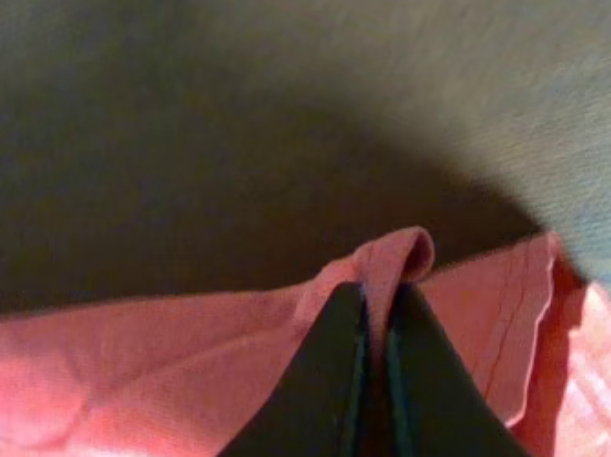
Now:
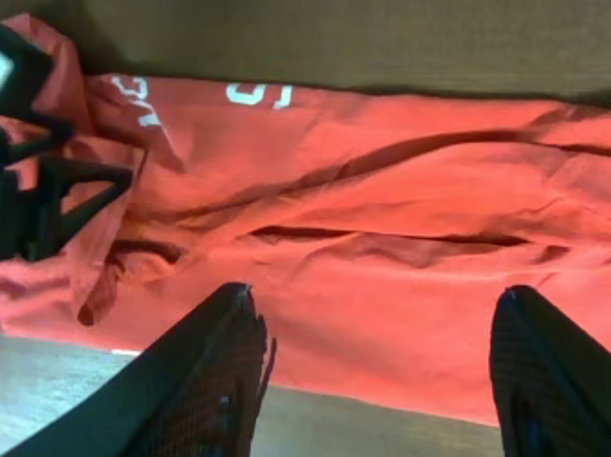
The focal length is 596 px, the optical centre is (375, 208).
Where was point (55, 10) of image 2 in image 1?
out of view
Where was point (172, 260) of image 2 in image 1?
out of view
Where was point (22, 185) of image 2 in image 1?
out of view
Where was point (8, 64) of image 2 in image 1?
out of view
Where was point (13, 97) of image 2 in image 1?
out of view
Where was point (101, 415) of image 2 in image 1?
on the gripper
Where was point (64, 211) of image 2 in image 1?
out of view
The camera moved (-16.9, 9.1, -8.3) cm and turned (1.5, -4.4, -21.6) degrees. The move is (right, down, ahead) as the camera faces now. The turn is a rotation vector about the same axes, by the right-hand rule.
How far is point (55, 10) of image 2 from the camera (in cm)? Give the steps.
Match in image 1: out of view, so can't triangulate
Estimated depth ≈ 52.3 cm
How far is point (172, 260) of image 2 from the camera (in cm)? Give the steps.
Match in image 1: out of view, so can't triangulate
Estimated depth ≈ 47.4 cm
